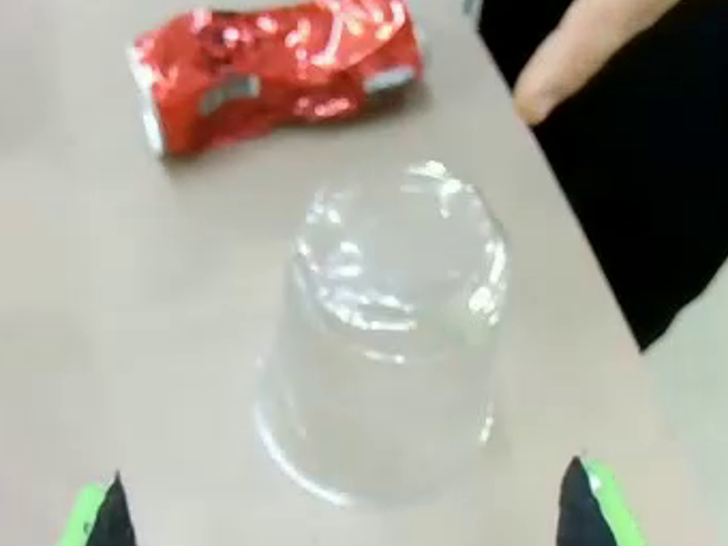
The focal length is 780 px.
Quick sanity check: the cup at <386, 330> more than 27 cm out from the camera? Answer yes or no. No
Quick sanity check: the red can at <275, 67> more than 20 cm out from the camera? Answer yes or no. Yes
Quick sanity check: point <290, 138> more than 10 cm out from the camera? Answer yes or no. Yes
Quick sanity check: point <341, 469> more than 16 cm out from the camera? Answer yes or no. Yes
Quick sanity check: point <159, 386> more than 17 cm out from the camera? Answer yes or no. Yes
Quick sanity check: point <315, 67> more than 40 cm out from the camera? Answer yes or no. No
